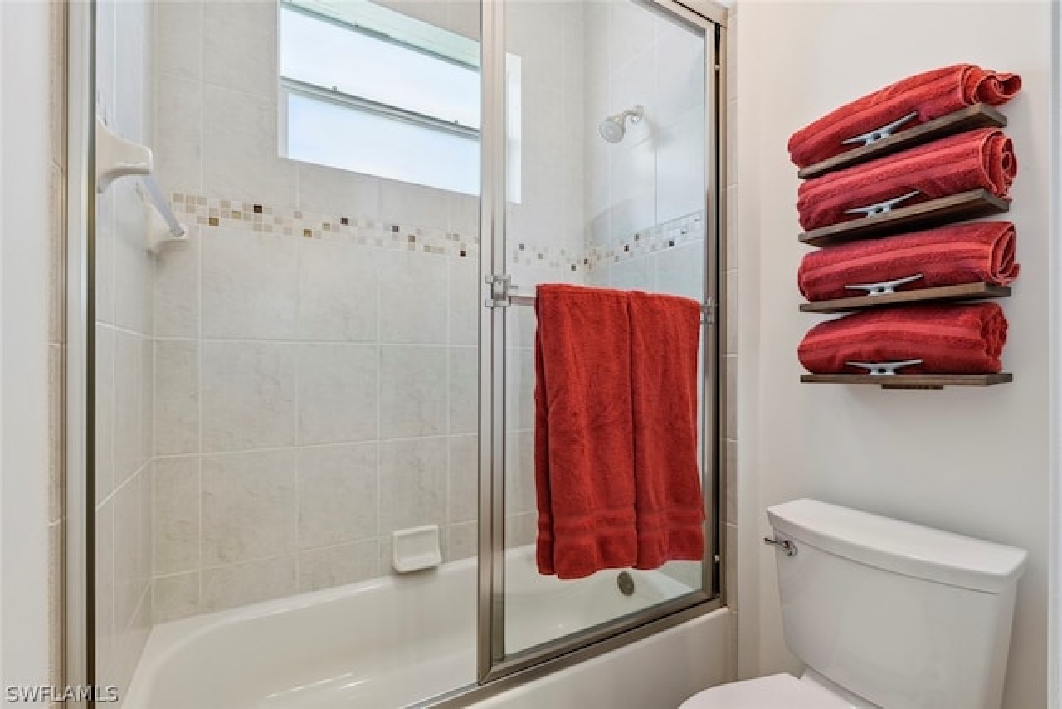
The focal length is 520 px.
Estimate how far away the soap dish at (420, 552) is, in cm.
169.1
